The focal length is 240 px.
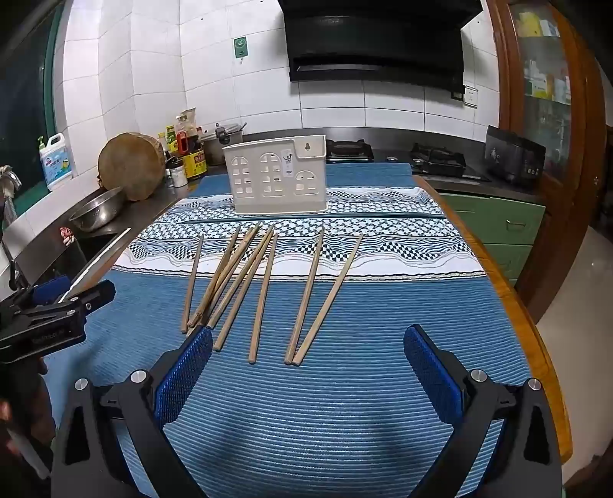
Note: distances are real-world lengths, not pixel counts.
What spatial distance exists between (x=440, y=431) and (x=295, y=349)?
15.8cm

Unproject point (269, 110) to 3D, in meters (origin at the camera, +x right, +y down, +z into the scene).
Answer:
(-0.188, -0.784, 1.038)

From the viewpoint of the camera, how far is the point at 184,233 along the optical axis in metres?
0.43

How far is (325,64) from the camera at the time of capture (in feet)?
2.75

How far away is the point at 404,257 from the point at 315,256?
128 mm

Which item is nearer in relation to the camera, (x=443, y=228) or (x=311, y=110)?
(x=443, y=228)

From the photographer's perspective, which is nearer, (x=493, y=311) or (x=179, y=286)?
(x=493, y=311)

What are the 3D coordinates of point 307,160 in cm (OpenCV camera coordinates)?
(0.2, -17.5, 38.6)

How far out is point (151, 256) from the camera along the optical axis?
38.4 centimetres

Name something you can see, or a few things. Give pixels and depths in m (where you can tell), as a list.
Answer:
- gas stove (437, 159): 0.839 m
- dark appliance (513, 157)

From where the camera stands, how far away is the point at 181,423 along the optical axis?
0.15 meters

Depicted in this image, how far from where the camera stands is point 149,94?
70.3cm

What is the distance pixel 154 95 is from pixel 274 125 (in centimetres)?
65.8

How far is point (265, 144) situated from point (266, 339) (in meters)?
0.32

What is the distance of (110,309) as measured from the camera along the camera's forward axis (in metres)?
0.27

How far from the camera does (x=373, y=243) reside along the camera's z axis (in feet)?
1.16

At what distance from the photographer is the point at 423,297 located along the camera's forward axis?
0.838ft

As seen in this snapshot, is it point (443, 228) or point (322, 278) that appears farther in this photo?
point (443, 228)
